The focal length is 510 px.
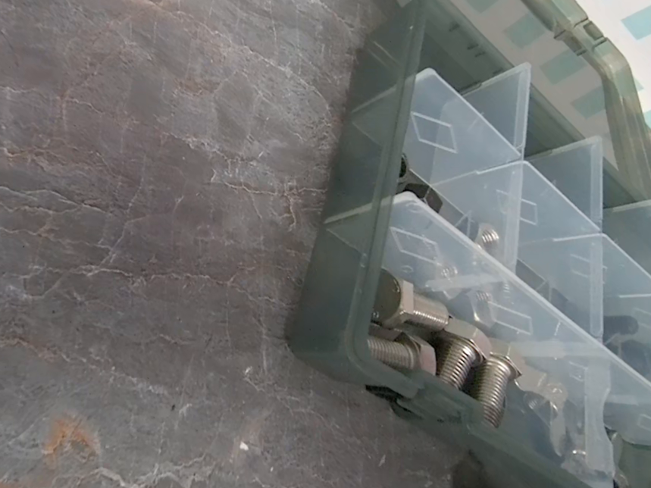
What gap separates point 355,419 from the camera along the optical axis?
0.857 feet

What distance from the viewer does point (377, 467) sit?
265 millimetres

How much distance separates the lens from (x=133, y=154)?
20.1 centimetres

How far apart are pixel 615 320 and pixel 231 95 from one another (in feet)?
0.93

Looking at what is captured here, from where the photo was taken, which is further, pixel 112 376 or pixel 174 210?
pixel 174 210

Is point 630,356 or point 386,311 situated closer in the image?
point 386,311

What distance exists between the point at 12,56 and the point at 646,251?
1.289 ft

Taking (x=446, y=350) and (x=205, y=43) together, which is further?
(x=446, y=350)

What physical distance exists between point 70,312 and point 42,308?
0.01 m

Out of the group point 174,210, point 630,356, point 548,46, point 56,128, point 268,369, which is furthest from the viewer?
point 548,46

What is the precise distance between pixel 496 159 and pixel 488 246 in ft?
0.15

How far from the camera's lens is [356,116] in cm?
28.2

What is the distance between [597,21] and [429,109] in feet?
1.24

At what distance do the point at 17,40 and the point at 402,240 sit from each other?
0.19m

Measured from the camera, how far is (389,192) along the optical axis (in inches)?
9.00

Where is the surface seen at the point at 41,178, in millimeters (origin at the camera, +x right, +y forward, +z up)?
(-107, 173, 23)

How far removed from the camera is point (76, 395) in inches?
6.75

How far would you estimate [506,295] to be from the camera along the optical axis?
275 millimetres

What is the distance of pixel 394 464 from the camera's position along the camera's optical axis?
0.897 ft

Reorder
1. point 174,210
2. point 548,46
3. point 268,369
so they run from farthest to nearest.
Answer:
1. point 548,46
2. point 268,369
3. point 174,210

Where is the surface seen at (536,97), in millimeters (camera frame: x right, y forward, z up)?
(120, 341, 84)

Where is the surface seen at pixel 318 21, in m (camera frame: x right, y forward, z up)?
(-0.005, 0.296, 0.122)

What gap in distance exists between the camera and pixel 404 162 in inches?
11.96
